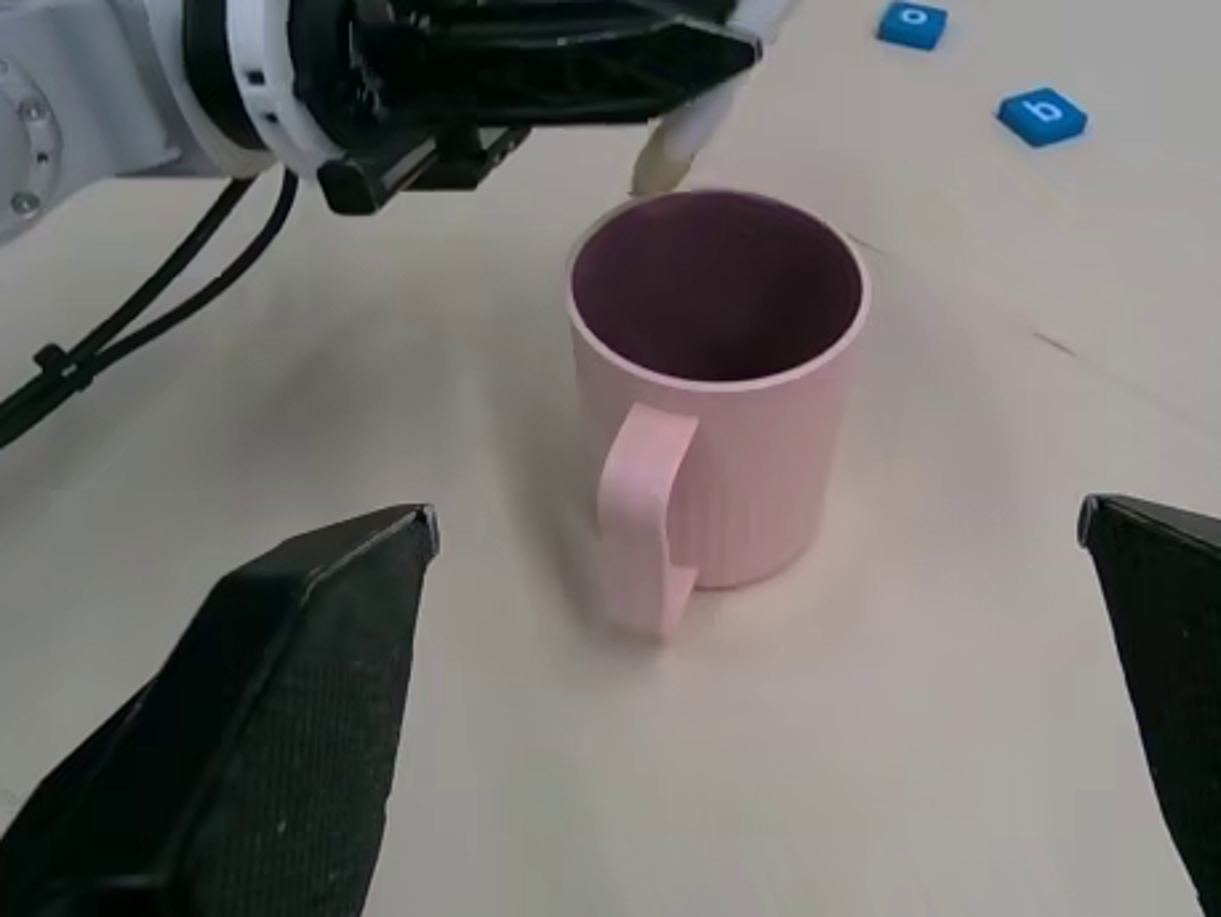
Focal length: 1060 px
1. Planning a pinch grasp on the mug at column 718, row 307: how wide is it? Use cm.
6.5
2. Estimate the actual length of the mug at column 718, row 307. Use cm.
11.2
3. How far off is the mug at column 718, row 307 from whoever took this picture? Use cm.
30.4
